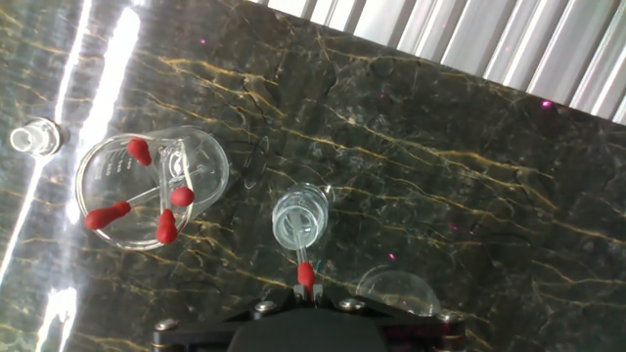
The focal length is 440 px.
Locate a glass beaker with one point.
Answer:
[201, 155]

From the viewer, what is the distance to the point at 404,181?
40.3 centimetres

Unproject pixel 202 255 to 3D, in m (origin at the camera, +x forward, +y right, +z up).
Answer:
(0.432, -0.111, -0.082)

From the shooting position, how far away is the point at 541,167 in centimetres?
39.1

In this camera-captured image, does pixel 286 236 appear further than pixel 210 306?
No

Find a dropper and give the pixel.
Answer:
[304, 274]

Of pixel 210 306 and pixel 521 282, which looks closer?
pixel 521 282

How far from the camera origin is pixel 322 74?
394mm

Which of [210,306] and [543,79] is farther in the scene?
[210,306]

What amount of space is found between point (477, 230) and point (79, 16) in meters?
0.412

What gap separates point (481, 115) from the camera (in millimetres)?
388

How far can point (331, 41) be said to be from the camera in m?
0.389

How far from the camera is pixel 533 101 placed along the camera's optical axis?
1.255ft

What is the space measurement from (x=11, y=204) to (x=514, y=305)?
0.497 meters

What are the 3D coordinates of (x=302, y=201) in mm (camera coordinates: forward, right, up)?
(353, -11, -24)

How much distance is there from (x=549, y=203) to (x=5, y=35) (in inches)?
20.55

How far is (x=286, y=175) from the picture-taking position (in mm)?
412

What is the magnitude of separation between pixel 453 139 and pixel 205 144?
22.5 cm

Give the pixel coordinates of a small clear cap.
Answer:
(30, 139)

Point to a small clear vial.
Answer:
[297, 219]

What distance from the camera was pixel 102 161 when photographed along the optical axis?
0.332 meters
